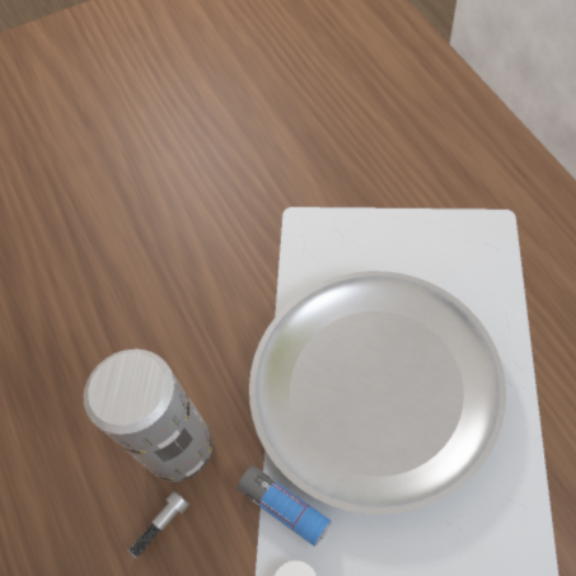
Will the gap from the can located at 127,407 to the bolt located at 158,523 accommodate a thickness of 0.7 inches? no
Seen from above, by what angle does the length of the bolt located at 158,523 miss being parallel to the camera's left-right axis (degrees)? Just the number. 50
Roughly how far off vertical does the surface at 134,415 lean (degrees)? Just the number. 89
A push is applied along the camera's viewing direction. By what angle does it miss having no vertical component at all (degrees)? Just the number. 61
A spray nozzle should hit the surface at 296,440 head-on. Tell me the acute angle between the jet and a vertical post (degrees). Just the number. 21
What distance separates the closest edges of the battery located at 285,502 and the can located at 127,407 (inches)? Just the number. 1.3
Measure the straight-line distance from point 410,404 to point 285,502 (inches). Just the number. 4.8
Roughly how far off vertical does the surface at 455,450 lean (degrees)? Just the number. 67
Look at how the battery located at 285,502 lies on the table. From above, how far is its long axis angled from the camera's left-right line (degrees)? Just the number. 37
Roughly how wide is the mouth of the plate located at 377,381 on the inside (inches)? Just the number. 7.4
